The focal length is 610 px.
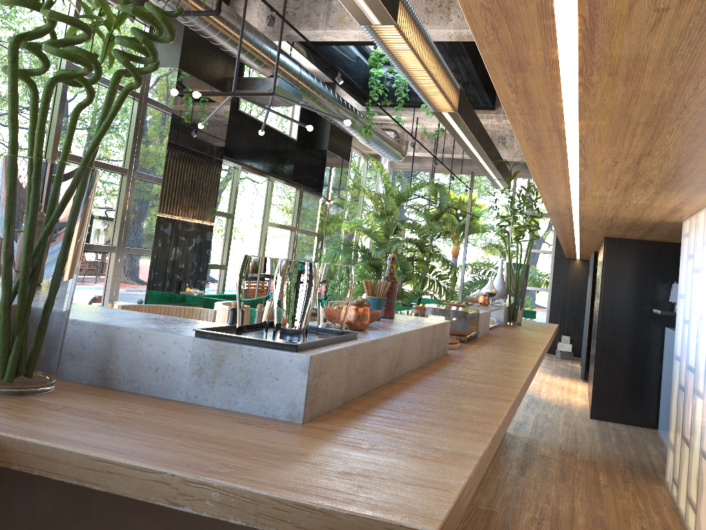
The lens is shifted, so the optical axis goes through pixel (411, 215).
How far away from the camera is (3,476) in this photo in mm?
1554

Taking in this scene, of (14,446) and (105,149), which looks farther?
(105,149)

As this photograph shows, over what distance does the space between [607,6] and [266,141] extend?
8012 millimetres

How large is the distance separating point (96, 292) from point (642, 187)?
210 inches

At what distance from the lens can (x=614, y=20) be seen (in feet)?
4.58

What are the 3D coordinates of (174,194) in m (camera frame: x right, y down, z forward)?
(-2.54, -0.23, 6.57)

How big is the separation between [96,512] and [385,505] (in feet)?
3.05

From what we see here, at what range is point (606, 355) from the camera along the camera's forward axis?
22.3ft

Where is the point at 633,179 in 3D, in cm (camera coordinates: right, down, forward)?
(120, -20, 329)

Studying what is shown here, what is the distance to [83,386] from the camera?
1.48 metres

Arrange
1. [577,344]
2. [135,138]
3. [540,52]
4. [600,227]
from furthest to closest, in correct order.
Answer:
[577,344], [135,138], [600,227], [540,52]

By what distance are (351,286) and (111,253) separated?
5484 millimetres

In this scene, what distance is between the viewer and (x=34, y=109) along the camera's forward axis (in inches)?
58.5

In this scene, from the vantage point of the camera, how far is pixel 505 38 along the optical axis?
1.57m

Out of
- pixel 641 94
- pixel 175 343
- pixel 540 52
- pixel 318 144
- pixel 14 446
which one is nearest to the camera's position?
pixel 14 446

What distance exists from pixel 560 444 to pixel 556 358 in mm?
6797

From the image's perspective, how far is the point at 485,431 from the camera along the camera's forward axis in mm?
1464

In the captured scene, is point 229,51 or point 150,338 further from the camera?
point 229,51

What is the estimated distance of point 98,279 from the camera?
6.21 meters

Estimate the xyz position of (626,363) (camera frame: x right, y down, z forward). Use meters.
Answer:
(2.37, 1.62, 6.73)

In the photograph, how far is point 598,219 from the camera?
5.30 meters

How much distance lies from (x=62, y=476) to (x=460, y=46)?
21.7ft
